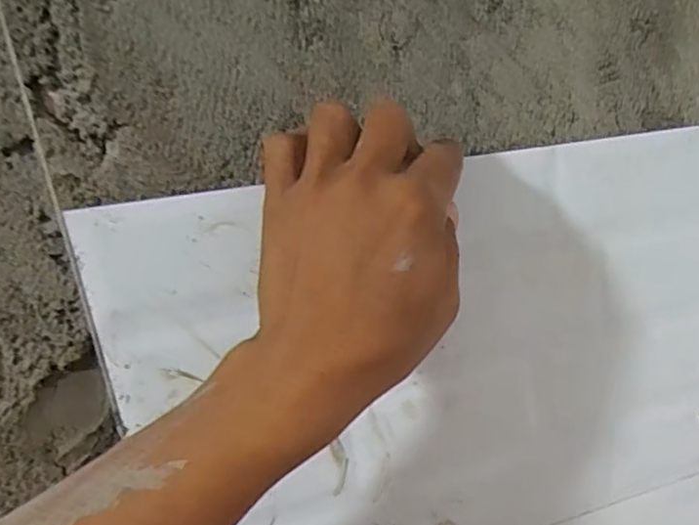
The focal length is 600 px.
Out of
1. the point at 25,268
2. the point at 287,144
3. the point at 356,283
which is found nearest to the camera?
the point at 356,283

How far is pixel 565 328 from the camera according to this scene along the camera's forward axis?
0.36m

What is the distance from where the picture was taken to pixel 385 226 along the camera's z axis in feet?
0.78

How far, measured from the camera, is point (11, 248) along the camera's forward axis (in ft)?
1.01

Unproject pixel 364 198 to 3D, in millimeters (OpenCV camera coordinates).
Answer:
(7, -25, 243)

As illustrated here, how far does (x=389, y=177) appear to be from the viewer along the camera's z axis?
9.82 inches

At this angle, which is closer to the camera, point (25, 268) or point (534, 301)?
point (25, 268)

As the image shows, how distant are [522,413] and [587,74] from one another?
8.34 inches

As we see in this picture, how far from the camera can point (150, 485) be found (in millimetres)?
198

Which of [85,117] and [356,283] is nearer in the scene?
[356,283]

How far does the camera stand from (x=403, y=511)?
35.6cm

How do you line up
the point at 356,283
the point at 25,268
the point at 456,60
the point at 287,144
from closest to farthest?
the point at 356,283 → the point at 287,144 → the point at 25,268 → the point at 456,60

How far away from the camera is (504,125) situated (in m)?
0.35

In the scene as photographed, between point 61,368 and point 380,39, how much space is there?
23.6 cm

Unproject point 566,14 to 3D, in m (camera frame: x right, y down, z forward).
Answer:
(0.130, -0.146, 0.355)

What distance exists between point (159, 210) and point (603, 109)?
268 millimetres

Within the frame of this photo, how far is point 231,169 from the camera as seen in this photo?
0.32m

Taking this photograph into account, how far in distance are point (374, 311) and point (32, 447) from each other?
0.21 metres

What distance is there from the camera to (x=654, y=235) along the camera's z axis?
14.39 inches

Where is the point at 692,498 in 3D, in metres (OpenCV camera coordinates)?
(0.260, 0.178, 0.414)

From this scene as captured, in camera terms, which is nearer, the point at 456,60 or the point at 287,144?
the point at 287,144

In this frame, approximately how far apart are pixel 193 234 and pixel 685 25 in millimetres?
330

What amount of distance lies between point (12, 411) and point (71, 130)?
0.463 ft
